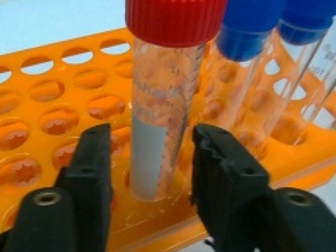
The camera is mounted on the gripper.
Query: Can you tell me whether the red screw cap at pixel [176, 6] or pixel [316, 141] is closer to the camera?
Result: red screw cap at pixel [176, 6]
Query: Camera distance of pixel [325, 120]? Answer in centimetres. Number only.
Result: 14.8
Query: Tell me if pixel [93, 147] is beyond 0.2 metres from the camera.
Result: No.
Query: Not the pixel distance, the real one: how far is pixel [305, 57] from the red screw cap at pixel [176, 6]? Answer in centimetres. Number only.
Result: 5.5
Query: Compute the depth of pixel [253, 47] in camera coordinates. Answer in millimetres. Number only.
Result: 83
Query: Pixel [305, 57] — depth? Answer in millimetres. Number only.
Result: 95
